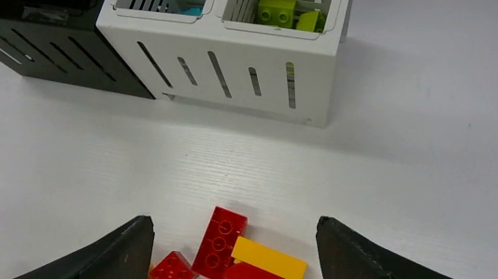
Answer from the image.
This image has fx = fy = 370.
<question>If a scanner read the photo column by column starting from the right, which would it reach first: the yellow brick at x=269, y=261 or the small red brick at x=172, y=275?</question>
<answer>The yellow brick</answer>
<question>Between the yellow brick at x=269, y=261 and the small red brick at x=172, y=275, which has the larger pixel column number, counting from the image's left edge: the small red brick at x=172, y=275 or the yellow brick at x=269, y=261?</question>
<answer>The yellow brick</answer>
